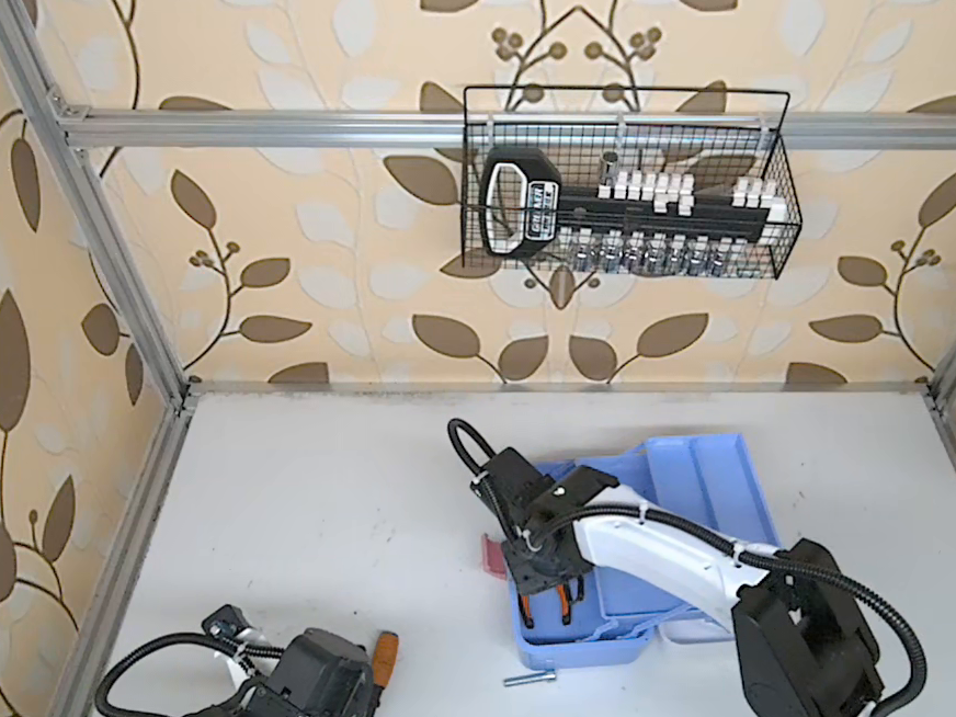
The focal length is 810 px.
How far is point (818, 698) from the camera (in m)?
0.578
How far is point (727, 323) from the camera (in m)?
1.181
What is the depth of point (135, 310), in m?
1.136
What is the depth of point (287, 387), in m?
1.247
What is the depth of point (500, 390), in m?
1.259
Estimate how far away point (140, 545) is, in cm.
108.0
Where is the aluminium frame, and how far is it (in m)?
(174, 365), 1.230 m
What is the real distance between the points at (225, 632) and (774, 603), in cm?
44.7
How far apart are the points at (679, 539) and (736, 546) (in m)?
0.054
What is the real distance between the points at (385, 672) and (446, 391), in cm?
46.7
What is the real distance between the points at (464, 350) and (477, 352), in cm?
2.0
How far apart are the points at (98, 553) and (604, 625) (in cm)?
68.4
